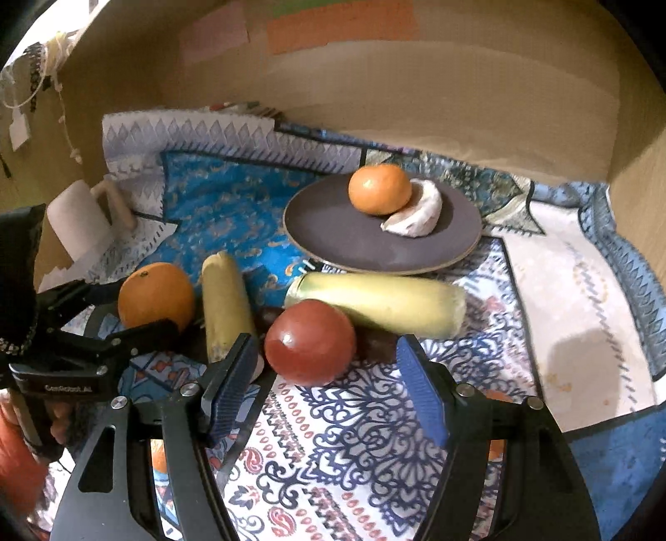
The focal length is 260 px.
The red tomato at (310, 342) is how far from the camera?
11.8 cm
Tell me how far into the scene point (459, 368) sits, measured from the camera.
13.0 cm
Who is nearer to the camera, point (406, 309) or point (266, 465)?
Point (266, 465)
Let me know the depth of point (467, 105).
23.2 cm
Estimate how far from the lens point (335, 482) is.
9.6 cm
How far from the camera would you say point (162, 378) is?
14.4 cm
